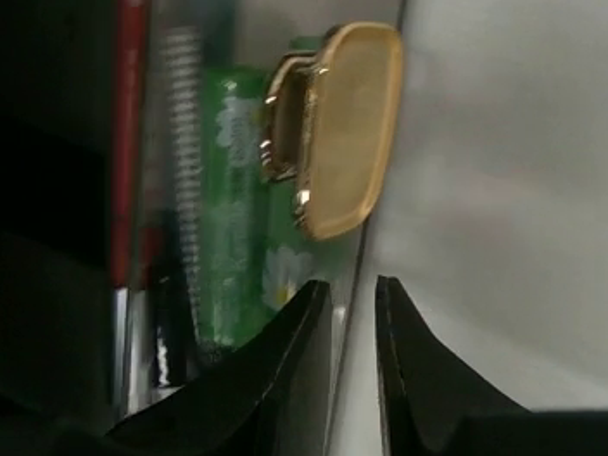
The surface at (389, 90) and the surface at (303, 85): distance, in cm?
2.4 cm
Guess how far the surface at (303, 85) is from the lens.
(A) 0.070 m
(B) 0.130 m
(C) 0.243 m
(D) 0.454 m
B
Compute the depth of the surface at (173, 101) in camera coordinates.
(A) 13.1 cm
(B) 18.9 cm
A
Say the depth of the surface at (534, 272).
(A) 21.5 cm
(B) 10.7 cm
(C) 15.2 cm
C
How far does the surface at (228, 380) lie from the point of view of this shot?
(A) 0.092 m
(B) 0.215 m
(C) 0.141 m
A
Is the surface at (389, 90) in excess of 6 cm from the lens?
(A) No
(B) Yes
B
